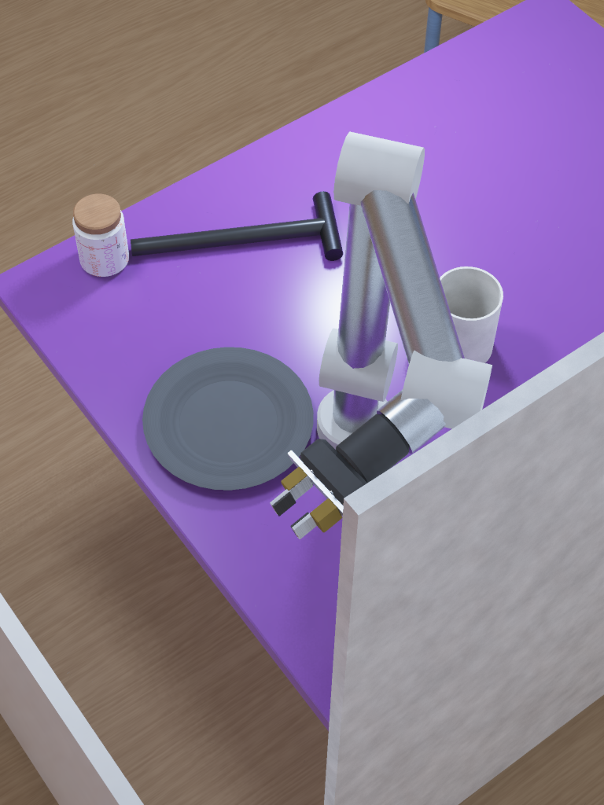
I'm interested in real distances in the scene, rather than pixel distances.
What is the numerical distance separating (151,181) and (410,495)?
194.1cm

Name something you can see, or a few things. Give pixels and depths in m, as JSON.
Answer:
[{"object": "hammer", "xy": [253, 234], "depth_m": 2.029}, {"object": "plate", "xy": [227, 418], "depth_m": 1.876}]

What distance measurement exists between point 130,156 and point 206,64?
12.77 inches

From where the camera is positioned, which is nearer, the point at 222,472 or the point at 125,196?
the point at 222,472

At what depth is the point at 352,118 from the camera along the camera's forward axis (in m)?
2.190

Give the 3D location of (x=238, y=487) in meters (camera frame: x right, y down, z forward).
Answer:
(-0.080, 0.108, 1.805)

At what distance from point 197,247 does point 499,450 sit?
865 mm

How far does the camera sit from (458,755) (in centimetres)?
203.8

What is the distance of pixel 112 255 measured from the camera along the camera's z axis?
1.974 m

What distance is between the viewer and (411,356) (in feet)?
4.787

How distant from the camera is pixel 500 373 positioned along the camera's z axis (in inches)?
75.79

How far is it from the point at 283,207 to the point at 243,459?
1.444 ft

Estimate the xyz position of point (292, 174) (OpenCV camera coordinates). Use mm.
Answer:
(-15, -342, 2125)

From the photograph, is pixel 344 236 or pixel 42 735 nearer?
pixel 42 735

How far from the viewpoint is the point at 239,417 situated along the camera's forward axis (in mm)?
1878

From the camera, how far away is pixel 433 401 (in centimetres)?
144.8

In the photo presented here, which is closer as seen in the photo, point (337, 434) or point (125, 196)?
point (337, 434)

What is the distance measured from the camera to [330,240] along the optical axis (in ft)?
6.625
